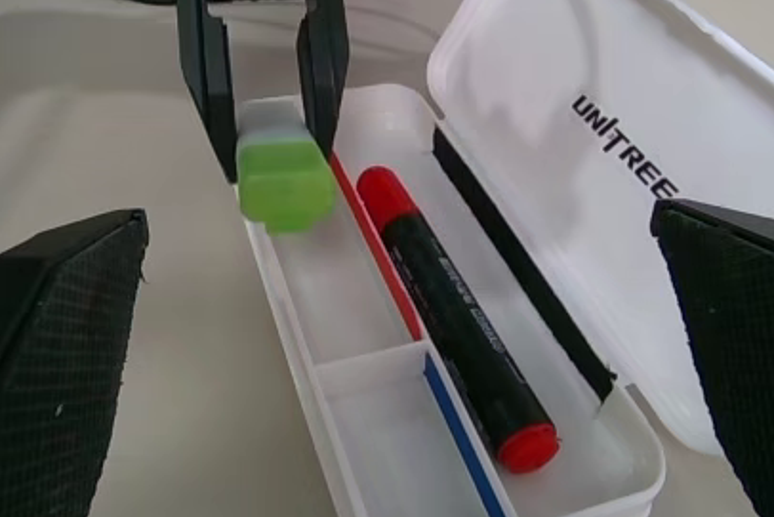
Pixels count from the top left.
**Question:** Can you estimate how wide the red marker near (513, 422) actually is (centimetres)?
**Answer:** 1.6cm

**Question:** What's the depth to the red marker near (513, 422) (centimetres)?
**Answer:** 19.2cm

**Question:** Which of the green highlighter near (288, 189) or the lid near (593, 100) is the shorter distance from the camera?
**Answer:** The green highlighter

